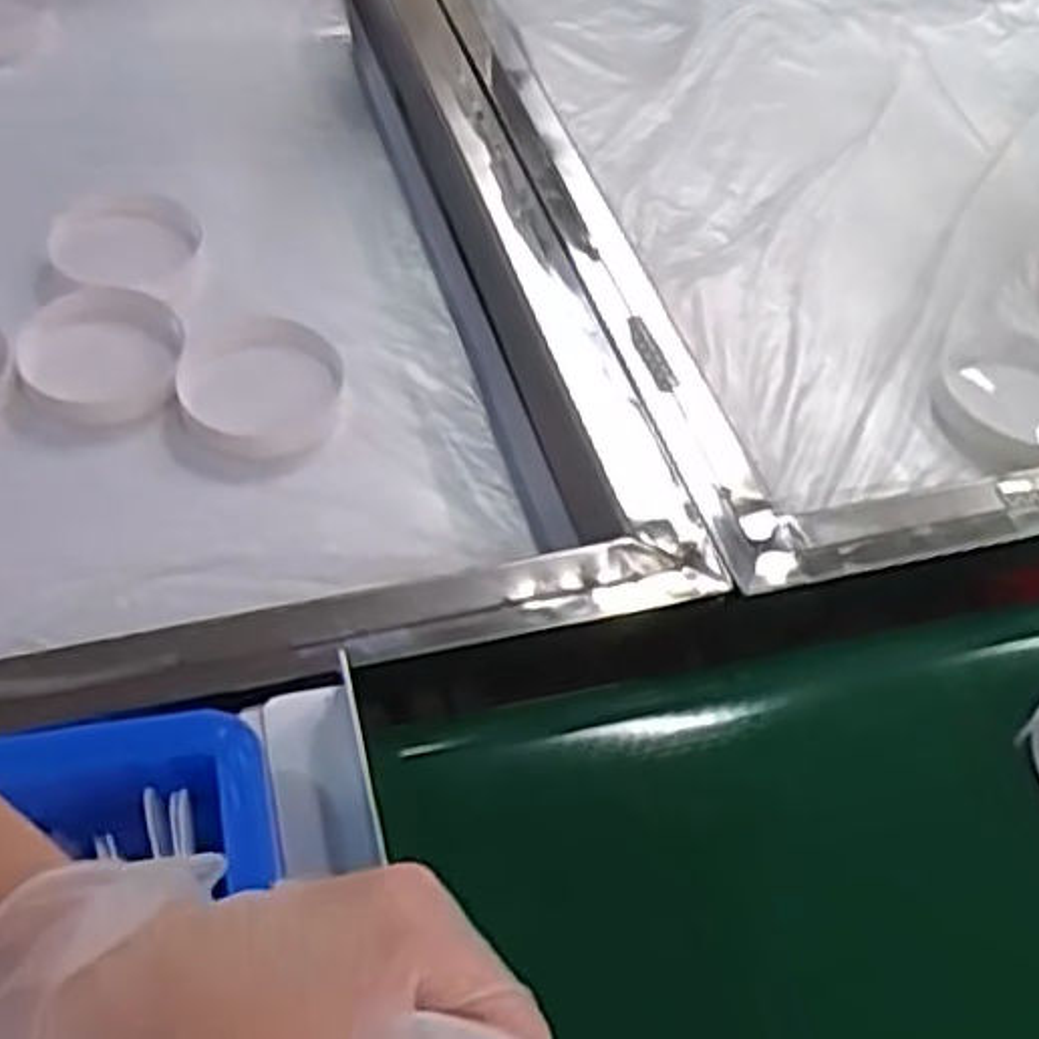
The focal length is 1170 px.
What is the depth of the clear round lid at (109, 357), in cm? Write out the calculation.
Opposite edges: (14, 350), (182, 350)
True size ~ 8.0 cm
Size in the image = 182 - 14 = 168 px
Distance from the camera = focal length * true size / size in the image = 1170 * 8.0 / 168 = 55.7 cm
